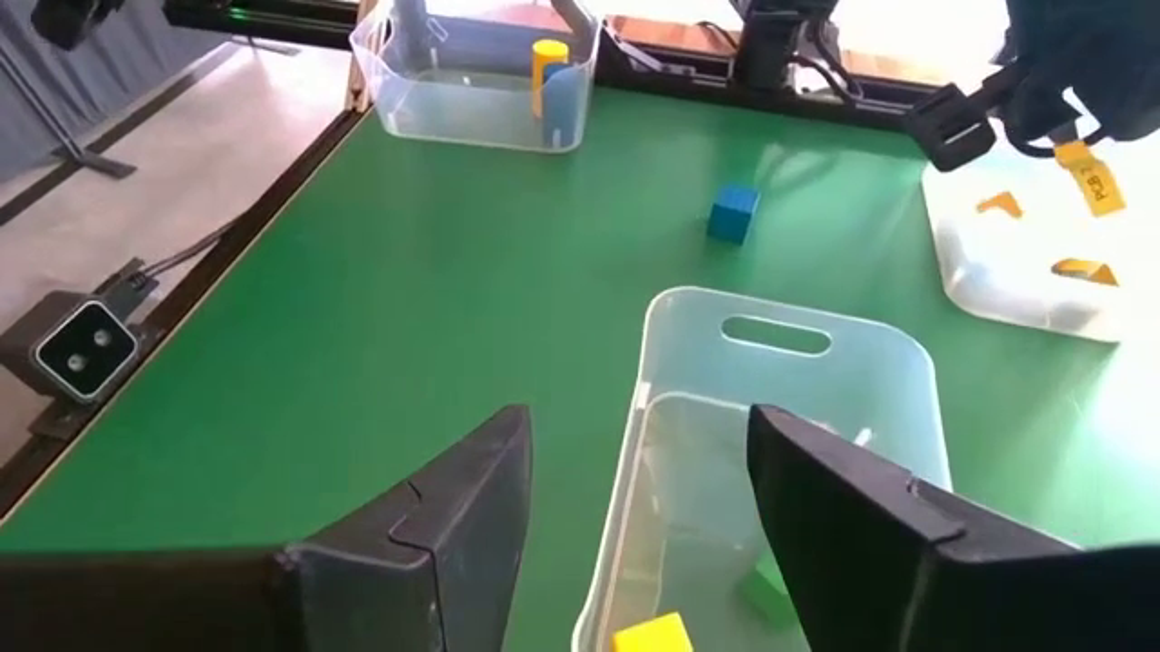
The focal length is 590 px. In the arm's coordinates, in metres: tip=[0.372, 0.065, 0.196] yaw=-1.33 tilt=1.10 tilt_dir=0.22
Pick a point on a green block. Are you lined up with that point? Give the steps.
Green block: at (763, 585)
Going straight down, the gripper lands: below the image
Offset right in the image ~ 0.072 m
Offset up in the image ~ 0.031 m
Image right, in the arm's axes = (cos(yaw), sin(yaw)) = (cos(-1.33), sin(-1.33)) = (0.238, -0.971)
Image up, in the arm's axes = (-sin(yaw), cos(yaw)) = (0.971, 0.238)
Move = offset right * image right + offset up * image up = 0.072 * (0.238, -0.971) + 0.031 * (0.971, 0.238) = (0.047, -0.063) m
Target = tip + move = (0.372, 0.065) + (0.047, -0.063) = (0.419, 0.002) m
Length of the move = sqrt(0.047**2 + (-0.063)**2) = 0.079 m
Lined up (within 0.02 m)? 0.079 >= 0.02, so no
